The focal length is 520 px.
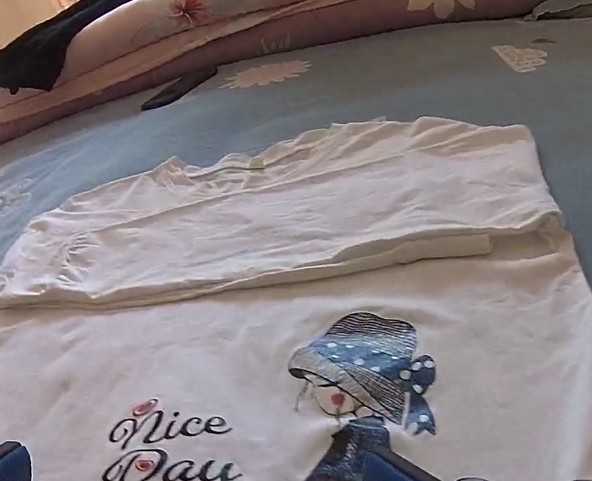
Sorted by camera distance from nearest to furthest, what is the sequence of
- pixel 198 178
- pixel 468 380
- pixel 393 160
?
pixel 468 380 < pixel 393 160 < pixel 198 178

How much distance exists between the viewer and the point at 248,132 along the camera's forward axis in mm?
577

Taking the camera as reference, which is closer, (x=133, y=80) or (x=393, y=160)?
(x=393, y=160)

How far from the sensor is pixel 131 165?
0.578 m

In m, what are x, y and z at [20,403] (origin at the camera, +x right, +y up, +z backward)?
(-0.166, -0.096, -0.270)

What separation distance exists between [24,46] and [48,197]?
0.591 meters

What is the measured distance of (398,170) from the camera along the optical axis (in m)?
0.388

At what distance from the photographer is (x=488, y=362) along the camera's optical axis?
0.218 m

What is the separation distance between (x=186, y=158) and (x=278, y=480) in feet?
1.382

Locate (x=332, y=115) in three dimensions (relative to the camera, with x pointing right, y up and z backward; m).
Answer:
(0.042, 0.134, -0.547)

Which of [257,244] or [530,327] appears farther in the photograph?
[257,244]

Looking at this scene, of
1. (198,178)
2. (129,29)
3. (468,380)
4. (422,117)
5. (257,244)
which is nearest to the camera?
(468,380)

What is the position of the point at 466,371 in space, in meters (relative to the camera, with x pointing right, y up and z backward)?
(0.077, -0.055, -0.216)

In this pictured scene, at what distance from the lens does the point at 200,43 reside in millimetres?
979

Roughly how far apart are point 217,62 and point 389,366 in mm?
891

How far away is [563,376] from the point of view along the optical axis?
0.199 metres

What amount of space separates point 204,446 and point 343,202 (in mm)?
209

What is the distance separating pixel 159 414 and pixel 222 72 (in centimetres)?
81.6

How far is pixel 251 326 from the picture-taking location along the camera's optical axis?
0.282 m

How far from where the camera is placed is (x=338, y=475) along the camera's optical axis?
18.8 centimetres

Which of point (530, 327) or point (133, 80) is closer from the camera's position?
point (530, 327)

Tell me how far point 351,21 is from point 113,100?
1.737ft

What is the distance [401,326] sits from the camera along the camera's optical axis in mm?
251
